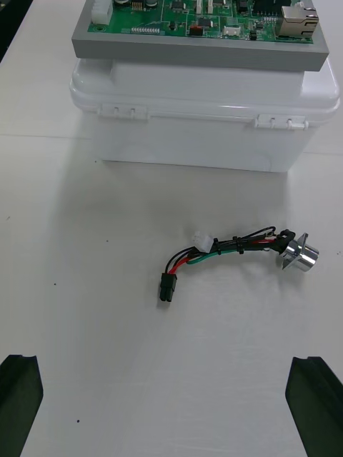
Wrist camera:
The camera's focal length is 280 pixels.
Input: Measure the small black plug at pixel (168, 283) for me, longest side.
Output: about 2.6 cm
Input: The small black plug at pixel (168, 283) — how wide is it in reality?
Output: about 1.4 cm
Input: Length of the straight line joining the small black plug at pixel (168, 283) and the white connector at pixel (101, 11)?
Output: about 23.1 cm
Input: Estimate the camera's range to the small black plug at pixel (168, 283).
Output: about 27.2 cm
